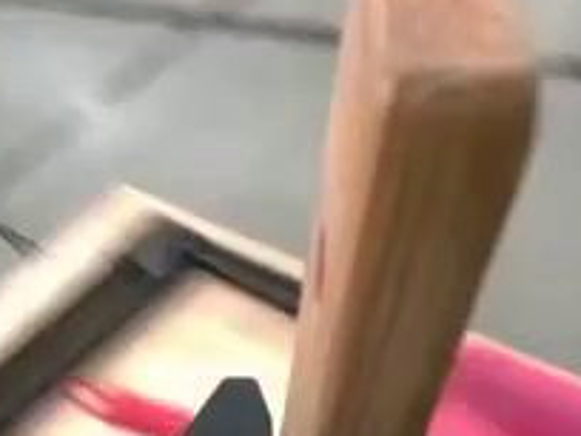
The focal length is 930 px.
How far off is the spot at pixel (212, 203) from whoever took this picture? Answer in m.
approximately 2.467 m
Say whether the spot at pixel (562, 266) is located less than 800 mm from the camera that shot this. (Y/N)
N
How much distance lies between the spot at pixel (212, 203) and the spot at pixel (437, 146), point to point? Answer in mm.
approximately 2429 mm
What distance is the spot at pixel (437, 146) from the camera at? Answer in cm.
approximately 4.9 cm
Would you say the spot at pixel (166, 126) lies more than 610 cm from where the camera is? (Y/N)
N
